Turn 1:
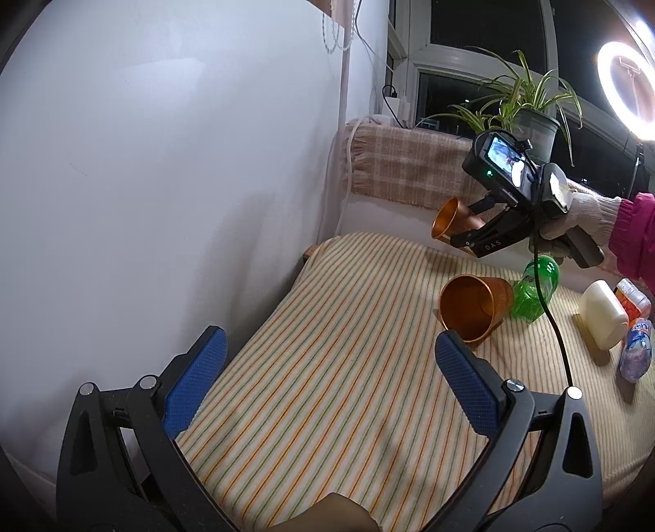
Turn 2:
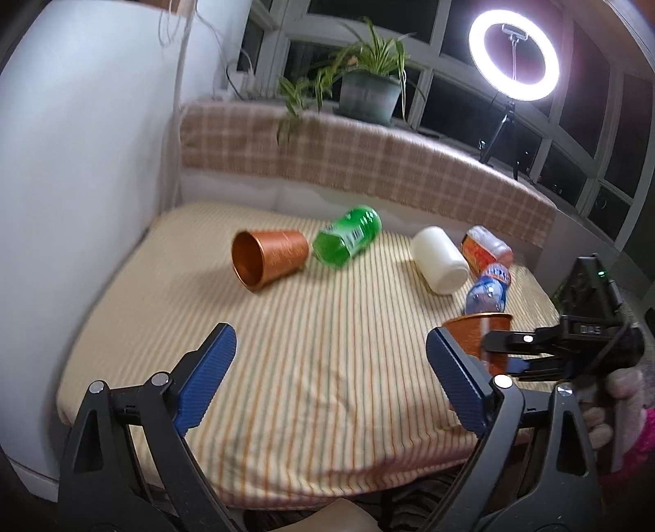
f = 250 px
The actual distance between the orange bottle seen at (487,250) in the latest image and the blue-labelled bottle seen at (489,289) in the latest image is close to 14.2 cm.
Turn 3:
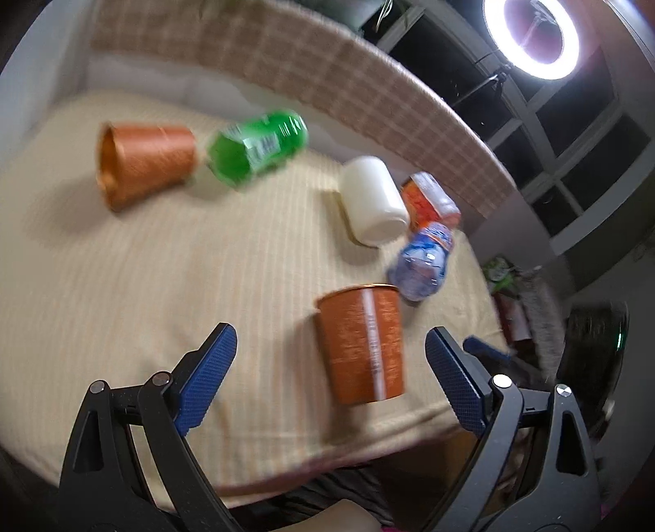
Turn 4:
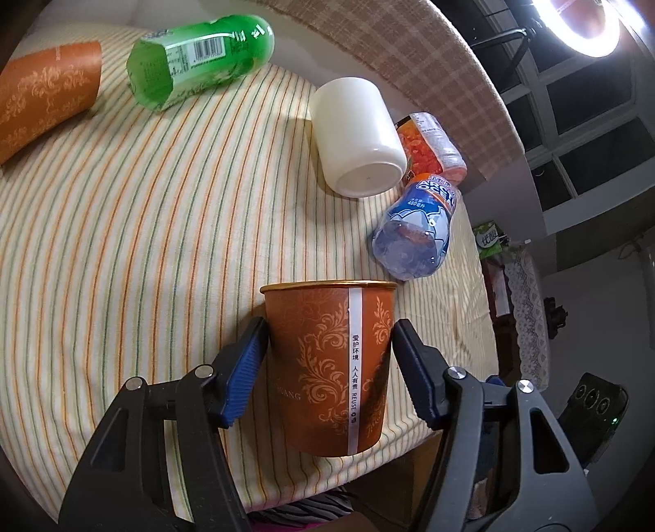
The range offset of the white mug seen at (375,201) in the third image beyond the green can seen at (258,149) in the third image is 5.2 cm.
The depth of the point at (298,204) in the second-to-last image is 29.2 cm.
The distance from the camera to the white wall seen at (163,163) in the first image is 15.2 cm.
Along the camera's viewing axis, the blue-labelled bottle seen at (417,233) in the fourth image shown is 18.4 cm out.
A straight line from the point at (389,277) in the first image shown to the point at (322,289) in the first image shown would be 9.6 cm long.
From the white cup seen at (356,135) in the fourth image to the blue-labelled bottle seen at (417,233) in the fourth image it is 8.8 cm.
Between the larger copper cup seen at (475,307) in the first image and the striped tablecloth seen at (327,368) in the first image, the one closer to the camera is the striped tablecloth.
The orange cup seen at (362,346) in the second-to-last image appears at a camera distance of 16.9 cm.
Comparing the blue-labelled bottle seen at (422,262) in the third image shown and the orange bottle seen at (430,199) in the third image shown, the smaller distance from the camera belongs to the blue-labelled bottle.
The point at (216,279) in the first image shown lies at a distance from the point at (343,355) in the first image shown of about 15.0 cm.
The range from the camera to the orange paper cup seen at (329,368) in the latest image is 9.5 cm.
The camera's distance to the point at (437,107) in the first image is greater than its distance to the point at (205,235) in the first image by 70.8 cm.
